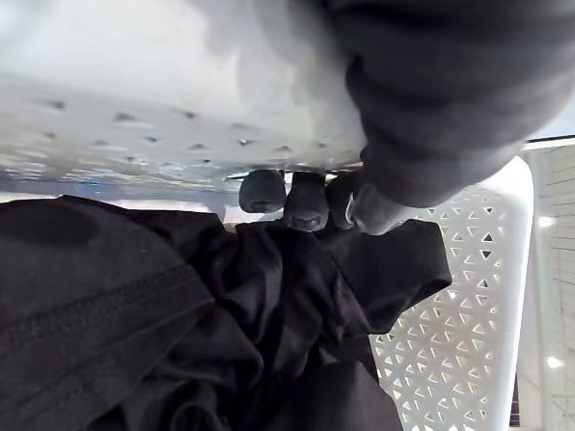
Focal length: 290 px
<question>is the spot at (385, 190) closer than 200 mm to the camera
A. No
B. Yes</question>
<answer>B</answer>
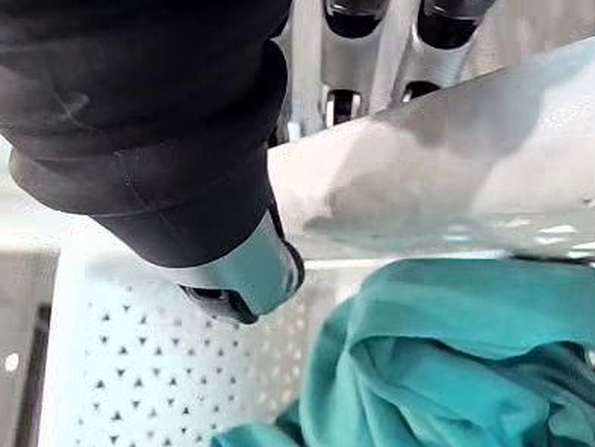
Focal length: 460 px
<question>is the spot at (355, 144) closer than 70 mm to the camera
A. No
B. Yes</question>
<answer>A</answer>
